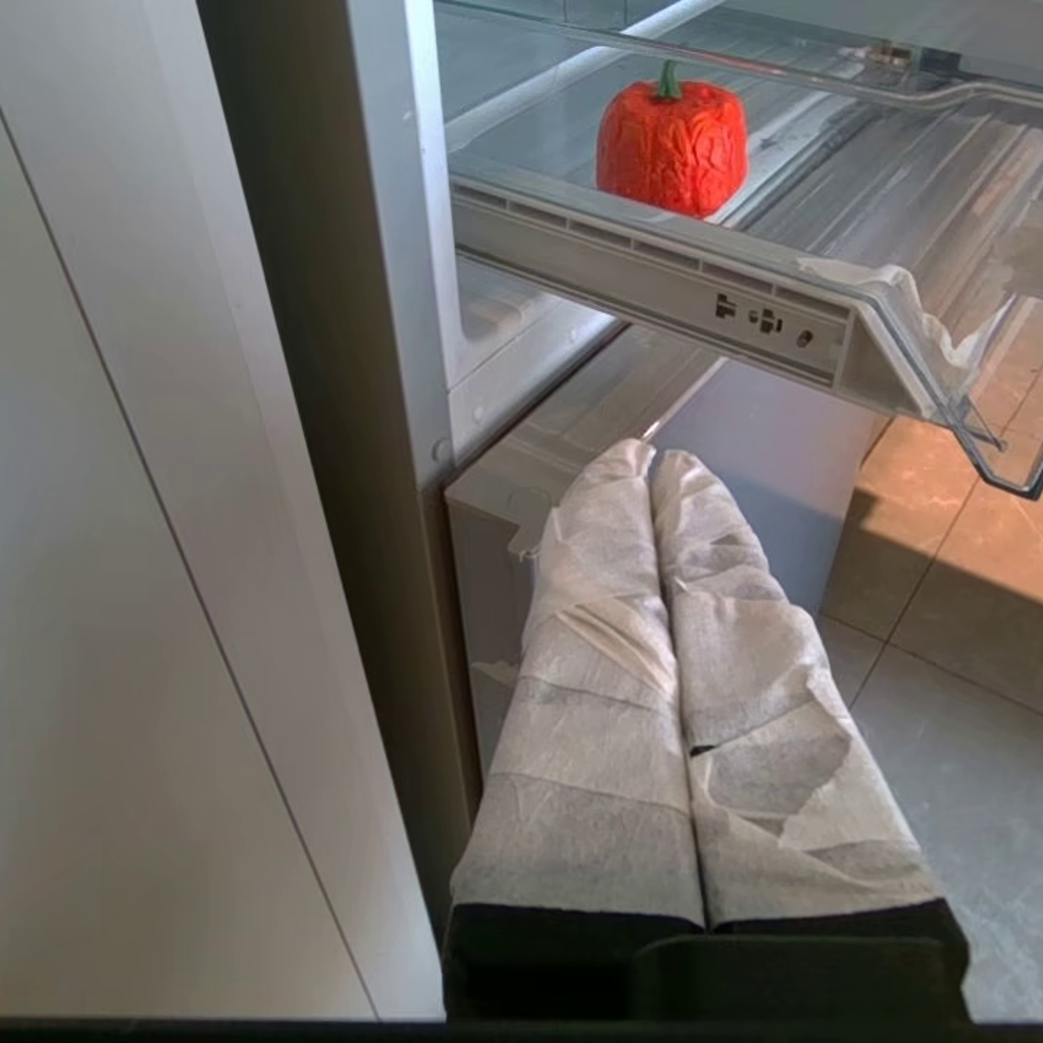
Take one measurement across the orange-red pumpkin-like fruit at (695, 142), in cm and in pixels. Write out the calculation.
Real span ≈ 7.3 cm
Endpoints: (602, 116), (746, 157)
Span in pixels = √((746 − 602)² + (157 − 116)²) = 150 px
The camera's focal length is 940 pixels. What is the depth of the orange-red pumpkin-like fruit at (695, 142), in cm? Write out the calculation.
Distance from the camera = focal length × real span / span in pixels = 940 × 7.3 / 150 = 45.7 cm
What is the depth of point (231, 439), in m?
0.321
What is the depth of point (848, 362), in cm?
33.8
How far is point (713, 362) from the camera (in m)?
0.508
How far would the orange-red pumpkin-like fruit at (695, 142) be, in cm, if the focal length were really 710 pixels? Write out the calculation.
Distance from the camera = focal length × real span / span in pixels = 710 × 7.3 / 150 = 34.6 cm
